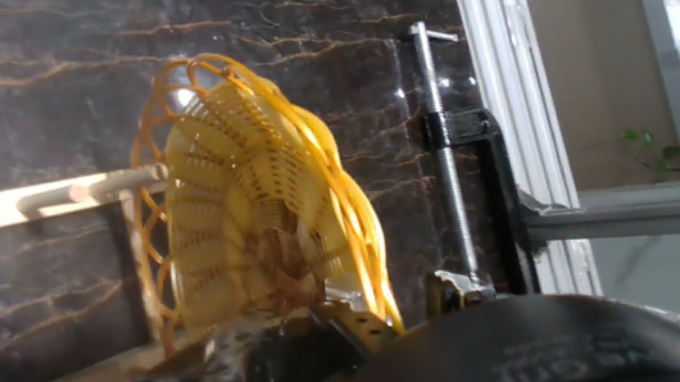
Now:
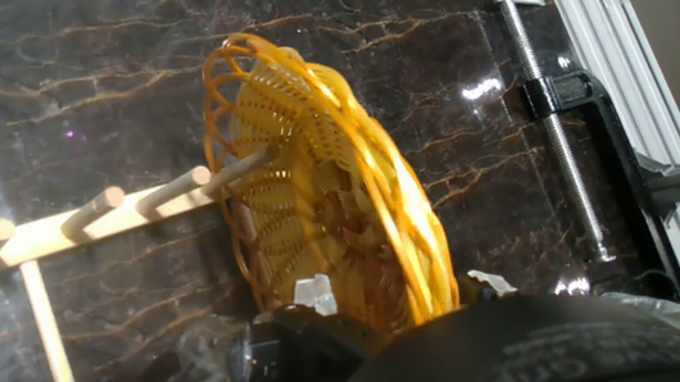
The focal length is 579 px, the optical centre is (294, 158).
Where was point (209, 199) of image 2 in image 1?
[96, 202]
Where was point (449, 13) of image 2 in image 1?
[366, 38]
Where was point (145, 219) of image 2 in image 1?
[26, 218]
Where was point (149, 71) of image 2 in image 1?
[49, 61]
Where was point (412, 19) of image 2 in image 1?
[329, 40]
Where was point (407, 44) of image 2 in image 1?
[321, 63]
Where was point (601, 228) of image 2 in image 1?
[476, 257]
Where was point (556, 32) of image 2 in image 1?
[463, 69]
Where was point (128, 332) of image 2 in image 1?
out of view
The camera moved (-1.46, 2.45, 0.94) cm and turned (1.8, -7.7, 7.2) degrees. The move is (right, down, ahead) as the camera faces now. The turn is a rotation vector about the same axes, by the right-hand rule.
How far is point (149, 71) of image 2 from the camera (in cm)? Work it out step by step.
Match in image 1: (49, 61)
Lens distortion: small
Without the rotation = (49, 61) rotated by (-1.8, 7.7, -7.2) degrees = (128, 109)
Shift in y = 109 − 71 = 38 px
Pixels from centre = 109 − 158 = -49 px
Depth = (focal length × move down − pixels from centre × move ahead) ÷ shift = (579 × 2.45 − (-49) × 0.94) ÷ 38 = (1418.55 − (-46.06)) ÷ 38 = 1464.61 ÷ 38 = 38.5 cm
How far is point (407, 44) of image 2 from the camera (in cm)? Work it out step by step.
Match in image 1: (321, 63)
Lens distortion: small
Without the rotation = (321, 63) rotated by (-1.8, 7.7, -7.2) degrees = (388, 73)
Shift in y = 73 − 44 = 29 px
Pixels from centre = 73 − 158 = -85 px
Depth = (focal length × move down − pixels from centre × move ahead) ÷ shift = (579 × 2.45 − (-85) × 0.94) ÷ 29 = (1418.55 − (-79.9)) ÷ 29 = 1498.45 ÷ 29 = 51.7 cm
